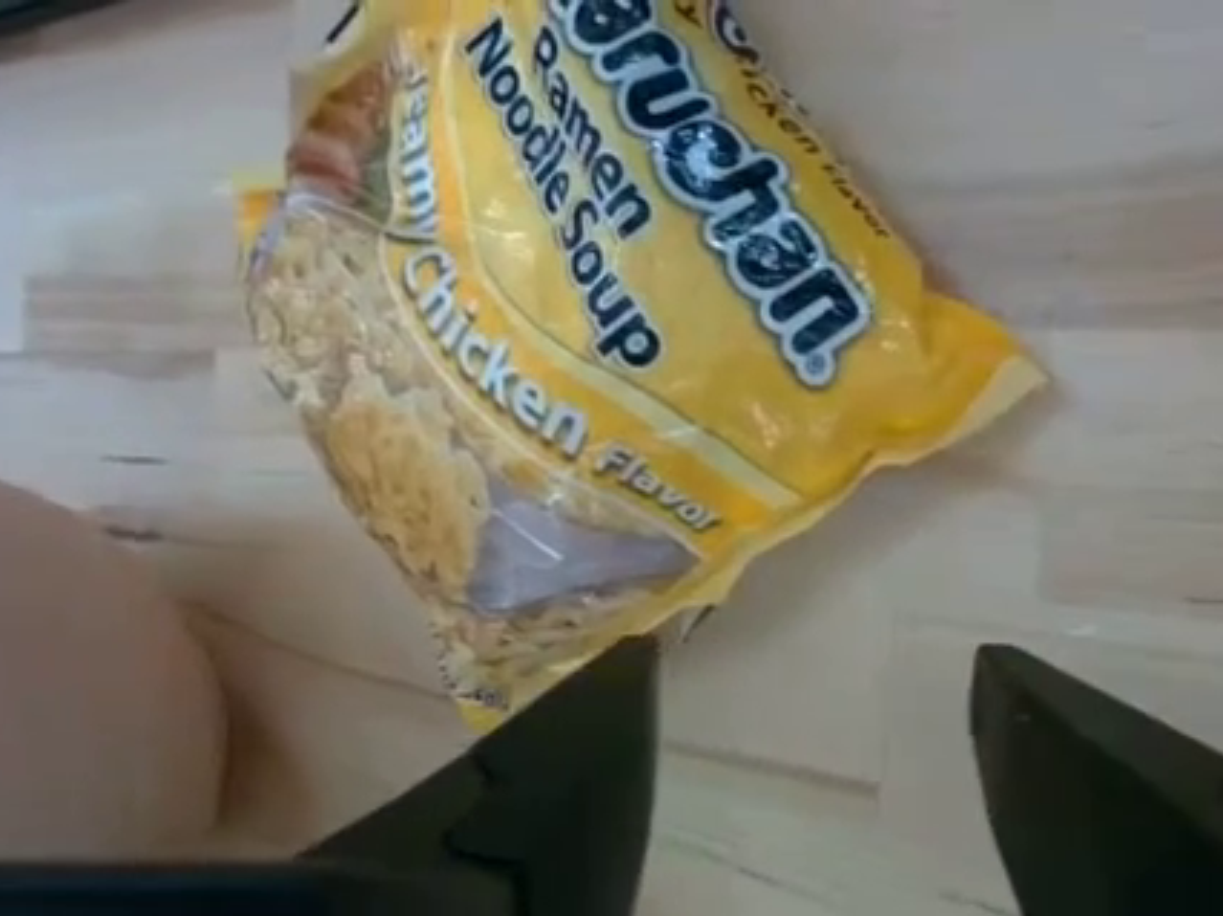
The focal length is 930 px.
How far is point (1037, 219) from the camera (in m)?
0.15
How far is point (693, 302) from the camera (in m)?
0.13
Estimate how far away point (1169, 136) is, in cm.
14.0
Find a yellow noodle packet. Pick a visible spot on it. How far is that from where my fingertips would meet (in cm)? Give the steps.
Where the fingertips would meet: pixel (823, 679), depth ≈ 10.9 cm
Yellow noodle packet: pixel (607, 331), depth ≈ 13.6 cm
Ahead = object depth - fingertip depth = 13.6 - 10.9 = 2.7 cm
Right of the fingertips ≈ -2.9 cm
Down from the fingertips ≈ -4.6 cm
Straight-line distance = √(ahead² + right² + down²) = √(2.7² + (-2.9)² + (-4.6)²) = 6.1 cm
